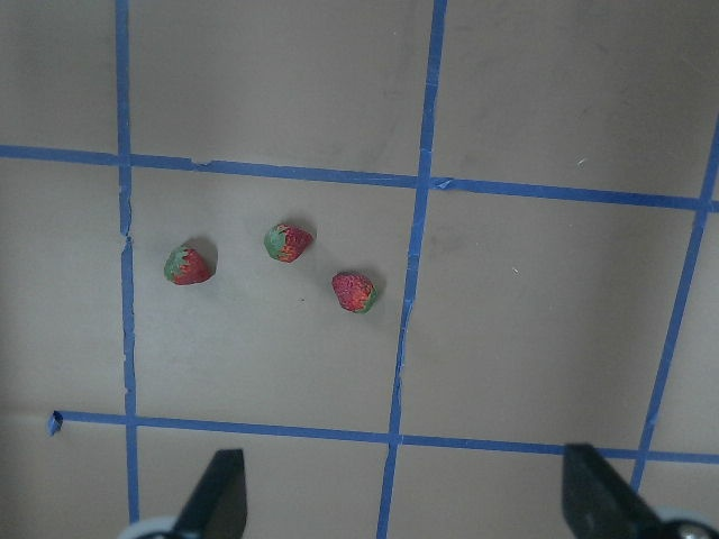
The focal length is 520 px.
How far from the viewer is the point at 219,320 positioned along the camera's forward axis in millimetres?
458

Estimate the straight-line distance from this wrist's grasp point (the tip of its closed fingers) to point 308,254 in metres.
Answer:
0.30

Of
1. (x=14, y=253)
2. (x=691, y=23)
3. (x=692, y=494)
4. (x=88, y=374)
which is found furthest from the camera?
(x=692, y=494)

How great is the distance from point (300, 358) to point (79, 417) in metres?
0.21

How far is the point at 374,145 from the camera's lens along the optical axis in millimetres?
420

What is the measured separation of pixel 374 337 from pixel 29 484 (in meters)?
0.36

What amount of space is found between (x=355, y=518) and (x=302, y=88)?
400mm

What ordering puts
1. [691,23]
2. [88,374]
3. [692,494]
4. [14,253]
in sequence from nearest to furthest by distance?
[691,23], [14,253], [88,374], [692,494]

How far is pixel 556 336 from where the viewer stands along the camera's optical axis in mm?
462

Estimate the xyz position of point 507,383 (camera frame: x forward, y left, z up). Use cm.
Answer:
(47.4, -13.3, -10.2)

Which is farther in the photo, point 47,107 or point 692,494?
point 692,494

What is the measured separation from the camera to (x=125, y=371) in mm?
468

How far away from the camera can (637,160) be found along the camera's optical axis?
1.388 feet

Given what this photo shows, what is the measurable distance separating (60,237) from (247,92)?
0.20 metres

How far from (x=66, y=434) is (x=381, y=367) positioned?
0.30m

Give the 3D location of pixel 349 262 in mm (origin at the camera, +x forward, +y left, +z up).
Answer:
(445, 9, 8)

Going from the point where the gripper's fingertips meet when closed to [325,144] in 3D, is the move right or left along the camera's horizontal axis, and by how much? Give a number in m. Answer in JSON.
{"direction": "left", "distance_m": 0.041}

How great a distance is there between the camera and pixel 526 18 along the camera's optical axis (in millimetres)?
396

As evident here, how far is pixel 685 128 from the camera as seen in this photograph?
41.7 centimetres

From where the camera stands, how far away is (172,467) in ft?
1.62

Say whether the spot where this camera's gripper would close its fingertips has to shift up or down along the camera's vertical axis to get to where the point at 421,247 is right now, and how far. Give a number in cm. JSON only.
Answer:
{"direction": "up", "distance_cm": 7.8}

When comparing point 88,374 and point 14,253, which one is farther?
point 88,374

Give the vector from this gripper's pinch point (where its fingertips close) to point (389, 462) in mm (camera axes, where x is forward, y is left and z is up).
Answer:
(333, -15, -123)

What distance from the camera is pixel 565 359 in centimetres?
46.8

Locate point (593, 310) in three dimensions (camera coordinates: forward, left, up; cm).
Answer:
(45.6, -20.4, -3.4)

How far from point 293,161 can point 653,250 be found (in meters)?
0.31

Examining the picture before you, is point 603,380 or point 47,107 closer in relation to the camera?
point 47,107
